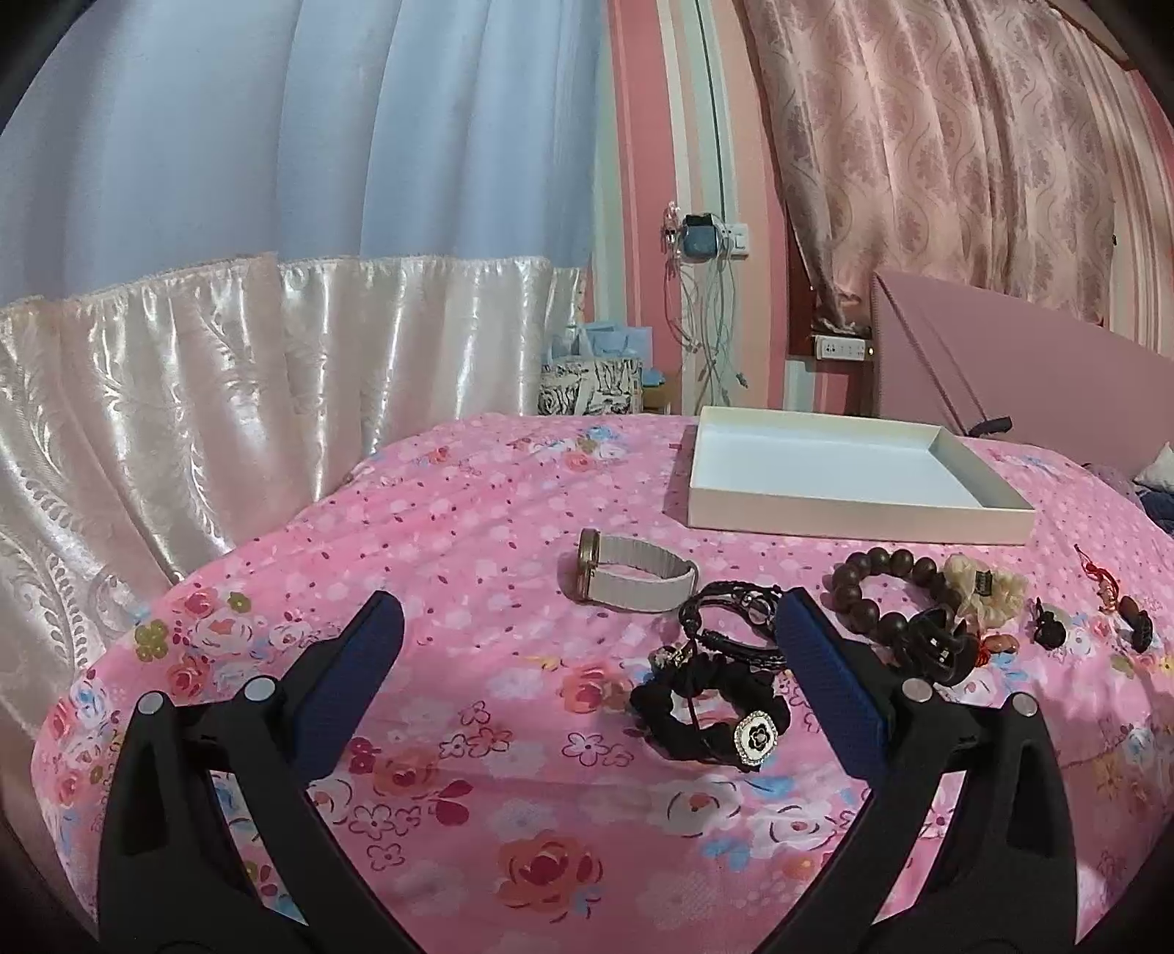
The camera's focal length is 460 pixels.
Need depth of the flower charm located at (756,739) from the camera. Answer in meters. Close to 0.153 meters.
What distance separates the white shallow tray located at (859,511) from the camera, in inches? About 11.4 inches from the camera.
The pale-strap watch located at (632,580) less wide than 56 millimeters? no
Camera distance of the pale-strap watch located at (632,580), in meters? About 0.246 meters.
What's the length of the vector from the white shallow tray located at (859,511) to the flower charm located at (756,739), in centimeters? About 20.6 centimeters.
